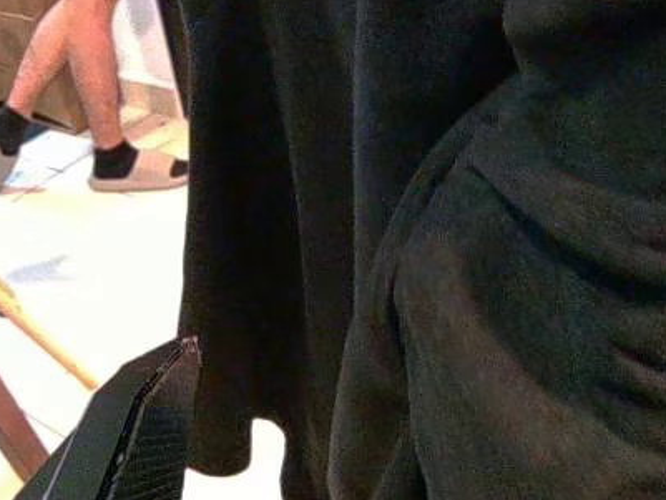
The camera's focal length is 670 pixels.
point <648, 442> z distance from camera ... 6.7 centimeters
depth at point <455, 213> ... 8.8 centimeters
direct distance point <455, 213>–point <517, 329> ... 1.9 centimeters
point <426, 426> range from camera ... 8.5 centimeters
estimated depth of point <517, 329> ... 7.6 centimeters
